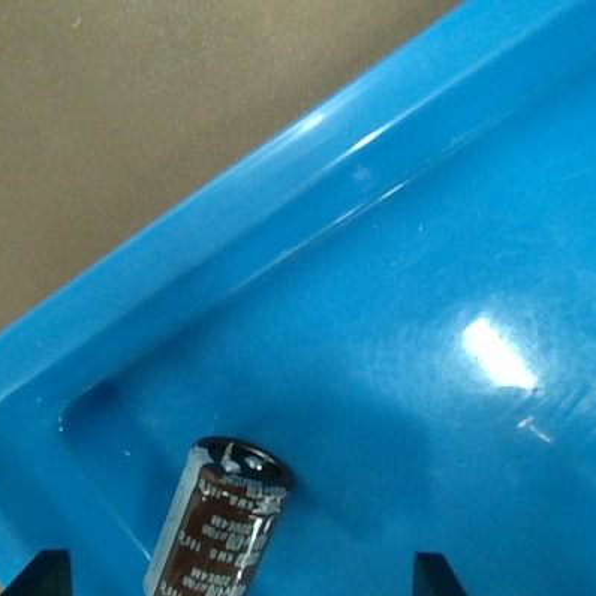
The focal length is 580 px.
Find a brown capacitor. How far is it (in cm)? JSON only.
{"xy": [219, 535], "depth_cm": 14.9}
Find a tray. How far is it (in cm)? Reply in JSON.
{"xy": [244, 225], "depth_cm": 13.2}
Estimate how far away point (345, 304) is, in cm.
16.3
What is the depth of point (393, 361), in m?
0.165
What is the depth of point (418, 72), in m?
0.123
